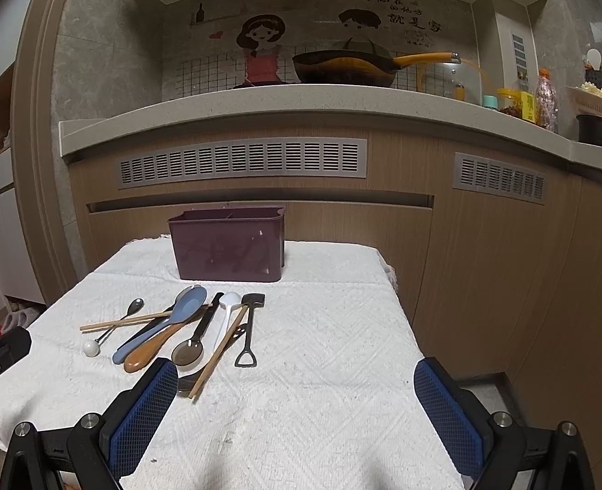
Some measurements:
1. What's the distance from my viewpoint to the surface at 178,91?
It's 1.025 metres away.
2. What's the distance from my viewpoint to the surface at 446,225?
It's 0.562 metres away.
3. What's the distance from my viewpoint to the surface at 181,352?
It's 0.276 metres away.
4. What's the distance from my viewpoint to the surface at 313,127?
It's 0.527 metres away.
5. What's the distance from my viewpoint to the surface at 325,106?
It's 0.488 metres away.
